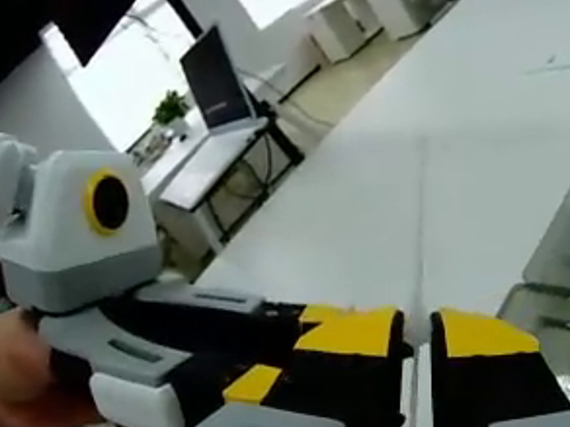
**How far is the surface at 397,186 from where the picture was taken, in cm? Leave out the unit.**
56.6

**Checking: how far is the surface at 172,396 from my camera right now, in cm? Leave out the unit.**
11.9

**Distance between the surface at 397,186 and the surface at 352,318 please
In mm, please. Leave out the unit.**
488

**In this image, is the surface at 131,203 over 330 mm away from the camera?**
no

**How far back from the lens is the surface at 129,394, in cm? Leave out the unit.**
11.9

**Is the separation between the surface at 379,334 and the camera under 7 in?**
yes

